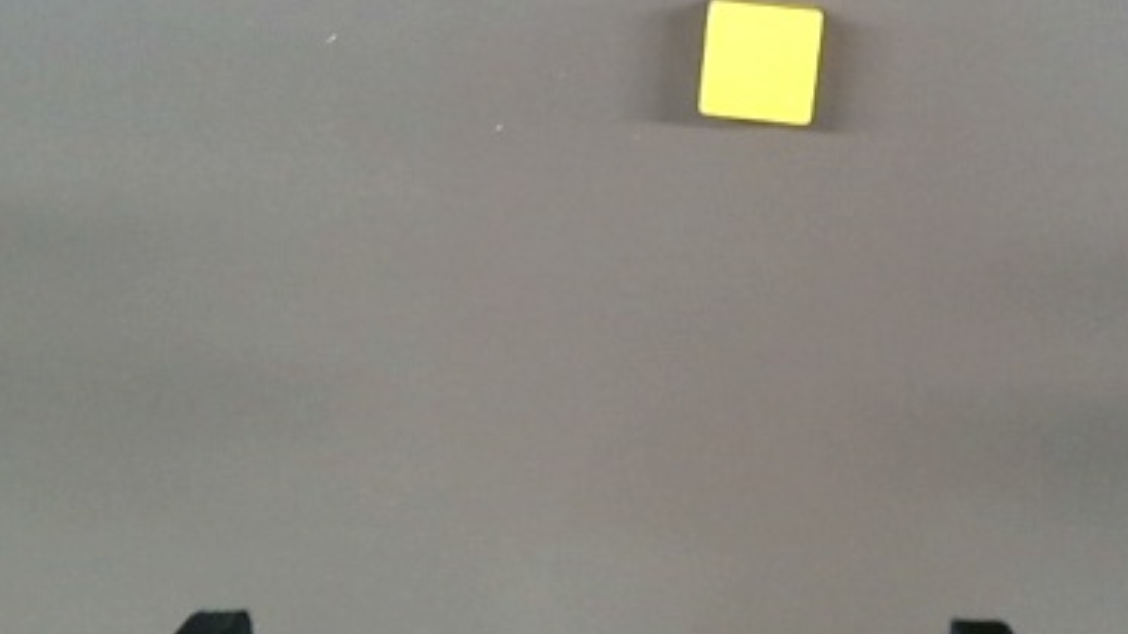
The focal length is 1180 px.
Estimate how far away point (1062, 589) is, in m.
0.61
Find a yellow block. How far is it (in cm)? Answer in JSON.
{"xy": [760, 47], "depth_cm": 50.7}
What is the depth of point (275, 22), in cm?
56.4
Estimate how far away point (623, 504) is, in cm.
61.3
